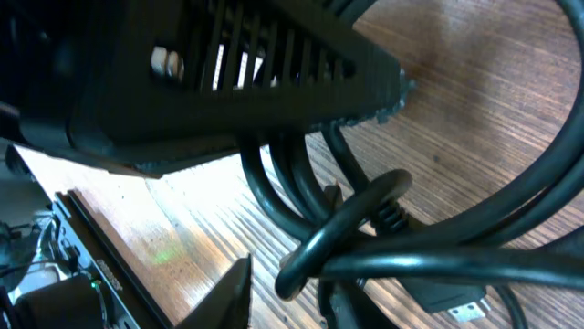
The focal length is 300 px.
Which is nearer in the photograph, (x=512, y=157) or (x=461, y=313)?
(x=461, y=313)

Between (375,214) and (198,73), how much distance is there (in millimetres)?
58

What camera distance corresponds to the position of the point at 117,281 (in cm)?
30.1

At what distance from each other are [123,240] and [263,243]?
196 mm

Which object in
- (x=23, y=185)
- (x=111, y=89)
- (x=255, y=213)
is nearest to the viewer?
(x=111, y=89)

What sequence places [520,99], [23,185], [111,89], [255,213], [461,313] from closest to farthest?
1. [111,89]
2. [461,313]
3. [520,99]
4. [255,213]
5. [23,185]

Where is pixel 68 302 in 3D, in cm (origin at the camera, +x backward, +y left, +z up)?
(-27.1, 20.4, -12.9)

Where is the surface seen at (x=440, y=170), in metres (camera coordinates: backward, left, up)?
(-0.146, -0.075, -0.003)

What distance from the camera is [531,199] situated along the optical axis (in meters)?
0.075

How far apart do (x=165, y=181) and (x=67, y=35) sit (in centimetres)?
22.5

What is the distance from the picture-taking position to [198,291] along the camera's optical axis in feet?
0.852

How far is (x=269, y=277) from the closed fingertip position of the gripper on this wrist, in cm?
12.8

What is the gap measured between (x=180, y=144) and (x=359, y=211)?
0.045 meters

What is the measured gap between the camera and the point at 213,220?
0.784 feet

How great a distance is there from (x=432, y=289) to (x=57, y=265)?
0.406m

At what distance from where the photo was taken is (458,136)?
141mm

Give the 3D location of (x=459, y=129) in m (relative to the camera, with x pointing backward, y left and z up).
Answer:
(-0.140, -0.081, 0.016)

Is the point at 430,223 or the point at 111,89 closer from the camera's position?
the point at 111,89

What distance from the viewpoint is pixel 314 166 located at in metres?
0.184

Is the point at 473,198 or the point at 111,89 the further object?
the point at 473,198

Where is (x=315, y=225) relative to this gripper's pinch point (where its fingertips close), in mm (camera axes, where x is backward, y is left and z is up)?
(18, -7, 19)

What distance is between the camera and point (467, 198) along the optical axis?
14.1 centimetres

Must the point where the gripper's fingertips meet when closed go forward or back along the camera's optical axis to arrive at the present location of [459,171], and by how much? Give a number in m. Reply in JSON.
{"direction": "forward", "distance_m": 0.047}

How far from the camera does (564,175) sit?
0.240 ft

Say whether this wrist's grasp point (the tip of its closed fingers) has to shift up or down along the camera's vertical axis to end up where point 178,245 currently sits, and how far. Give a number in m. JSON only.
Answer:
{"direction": "down", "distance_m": 0.039}

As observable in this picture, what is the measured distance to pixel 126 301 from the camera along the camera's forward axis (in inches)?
11.29

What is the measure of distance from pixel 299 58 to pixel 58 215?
41.2cm
